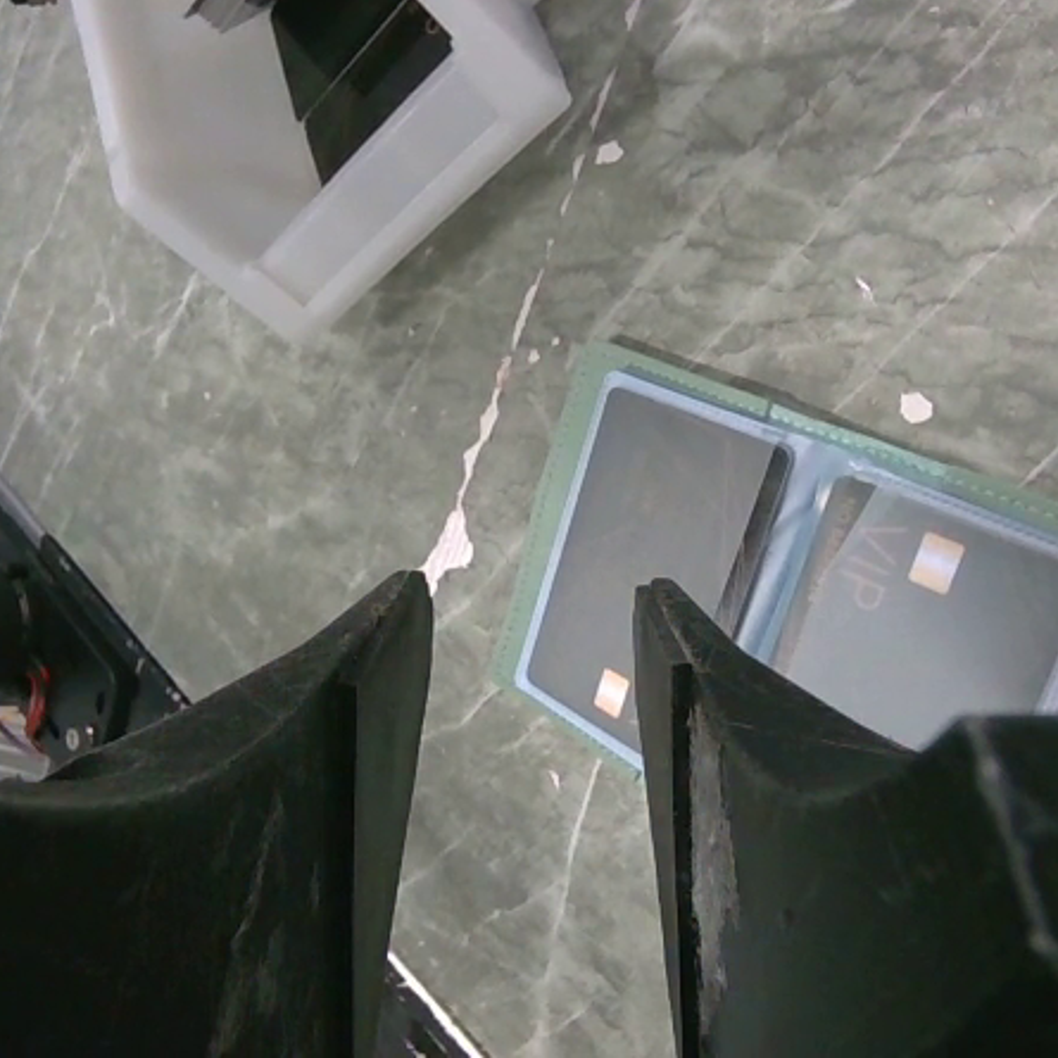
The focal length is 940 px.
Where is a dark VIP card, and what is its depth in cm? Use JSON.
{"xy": [926, 619], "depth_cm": 19.9}
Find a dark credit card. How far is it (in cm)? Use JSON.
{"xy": [678, 493], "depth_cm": 23.2}
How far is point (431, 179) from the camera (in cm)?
25.2
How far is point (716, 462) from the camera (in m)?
0.226
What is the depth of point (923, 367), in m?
0.203
